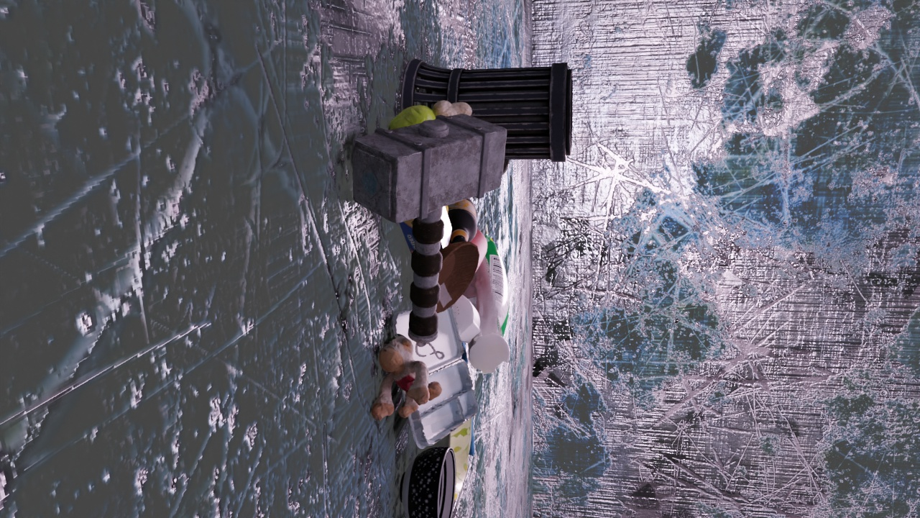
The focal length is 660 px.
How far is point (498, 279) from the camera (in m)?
1.38
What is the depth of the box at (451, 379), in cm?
95.5
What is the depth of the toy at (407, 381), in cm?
82.0
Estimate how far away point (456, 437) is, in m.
1.06
